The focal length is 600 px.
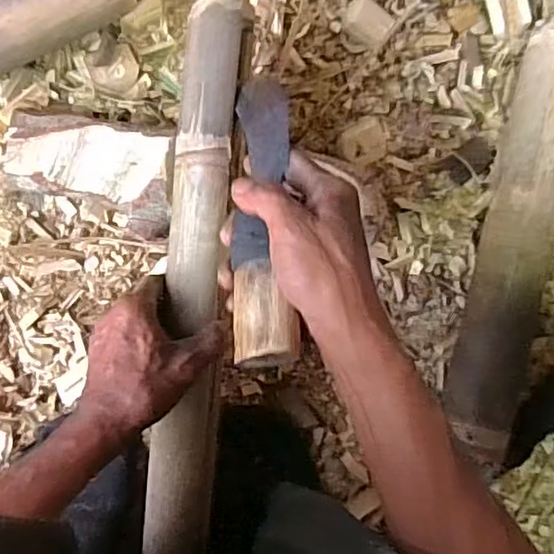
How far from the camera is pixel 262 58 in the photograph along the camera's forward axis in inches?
22.53

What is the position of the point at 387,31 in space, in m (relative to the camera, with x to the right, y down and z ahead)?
(0.104, -0.236, 0.604)

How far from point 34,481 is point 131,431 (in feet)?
0.240

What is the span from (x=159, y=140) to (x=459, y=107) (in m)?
0.302

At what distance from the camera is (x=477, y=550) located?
0.349 metres

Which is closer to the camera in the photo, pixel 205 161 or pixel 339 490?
pixel 205 161

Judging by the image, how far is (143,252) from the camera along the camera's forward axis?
54.7 cm

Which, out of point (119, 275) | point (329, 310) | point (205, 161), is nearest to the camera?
point (329, 310)

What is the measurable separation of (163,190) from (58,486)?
0.822 feet

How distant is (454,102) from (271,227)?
13.01 inches

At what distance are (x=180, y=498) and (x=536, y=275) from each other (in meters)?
0.367

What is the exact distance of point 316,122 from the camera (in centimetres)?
58.6

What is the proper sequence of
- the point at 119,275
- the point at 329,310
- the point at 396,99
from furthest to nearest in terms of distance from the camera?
1. the point at 396,99
2. the point at 119,275
3. the point at 329,310

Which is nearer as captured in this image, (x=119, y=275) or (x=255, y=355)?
(x=255, y=355)

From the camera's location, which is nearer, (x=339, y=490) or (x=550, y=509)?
(x=339, y=490)

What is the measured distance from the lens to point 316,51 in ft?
1.933

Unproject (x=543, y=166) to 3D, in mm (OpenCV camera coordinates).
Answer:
(233, -98, 572)

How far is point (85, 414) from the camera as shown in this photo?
403 millimetres

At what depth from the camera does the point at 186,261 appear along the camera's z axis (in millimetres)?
479

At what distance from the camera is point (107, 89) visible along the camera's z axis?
1.750 feet

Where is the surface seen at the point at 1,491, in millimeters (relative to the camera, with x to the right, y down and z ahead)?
(-171, 134, 353)

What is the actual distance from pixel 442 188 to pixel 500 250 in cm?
9.1

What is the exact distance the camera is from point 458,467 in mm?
358
